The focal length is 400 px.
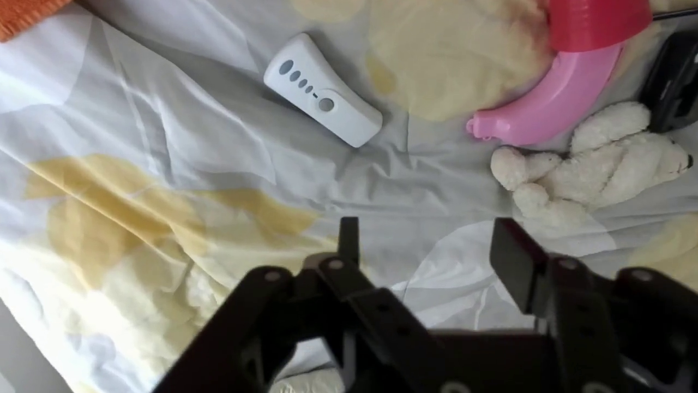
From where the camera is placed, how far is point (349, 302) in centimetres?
9.8

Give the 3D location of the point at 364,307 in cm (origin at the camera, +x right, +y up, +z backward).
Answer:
(0.3, -2.6, -9.5)

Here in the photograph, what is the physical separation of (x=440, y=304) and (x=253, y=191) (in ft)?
1.111

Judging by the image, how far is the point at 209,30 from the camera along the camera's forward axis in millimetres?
371

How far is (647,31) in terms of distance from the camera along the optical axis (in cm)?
38.6

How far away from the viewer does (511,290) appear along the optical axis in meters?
0.149

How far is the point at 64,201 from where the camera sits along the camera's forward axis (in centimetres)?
44.3

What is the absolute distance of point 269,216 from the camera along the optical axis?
19.34 inches

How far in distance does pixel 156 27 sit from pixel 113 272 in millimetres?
297

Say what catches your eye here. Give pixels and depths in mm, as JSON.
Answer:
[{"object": "round grey button", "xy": [326, 105], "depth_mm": 401}, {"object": "white remote", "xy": [349, 121], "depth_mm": 418}]

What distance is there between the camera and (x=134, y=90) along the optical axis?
0.347 meters

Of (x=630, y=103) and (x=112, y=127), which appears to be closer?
(x=112, y=127)

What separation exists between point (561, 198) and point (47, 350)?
2.533 feet

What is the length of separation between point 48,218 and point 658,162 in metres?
0.656

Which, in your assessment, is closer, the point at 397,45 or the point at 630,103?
the point at 397,45

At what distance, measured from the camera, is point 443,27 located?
0.382m

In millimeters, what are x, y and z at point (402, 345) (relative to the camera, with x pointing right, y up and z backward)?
(11, -30, -82)

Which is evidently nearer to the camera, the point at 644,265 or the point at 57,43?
the point at 57,43
